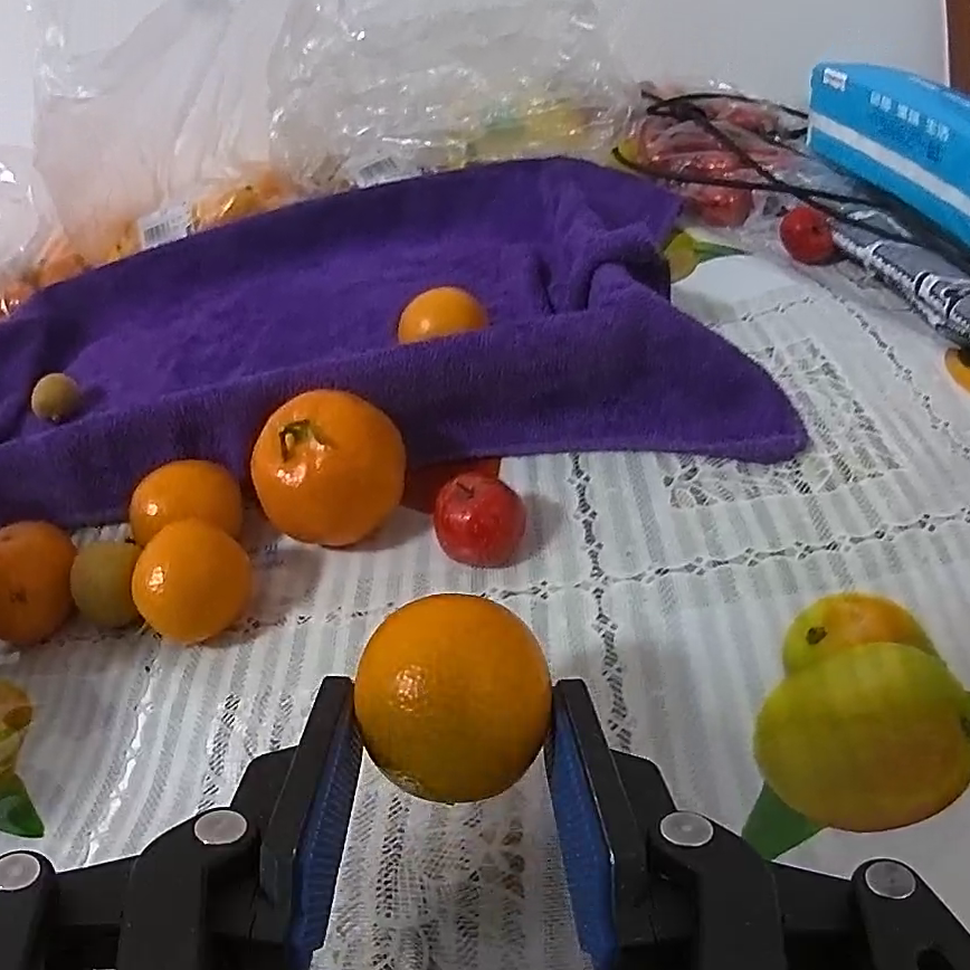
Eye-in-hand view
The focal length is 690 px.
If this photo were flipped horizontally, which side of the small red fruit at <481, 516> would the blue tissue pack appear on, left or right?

left

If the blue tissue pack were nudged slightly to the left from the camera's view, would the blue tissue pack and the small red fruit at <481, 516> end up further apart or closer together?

closer together

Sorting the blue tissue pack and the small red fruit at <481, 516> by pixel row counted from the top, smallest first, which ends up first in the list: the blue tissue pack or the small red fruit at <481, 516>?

the blue tissue pack

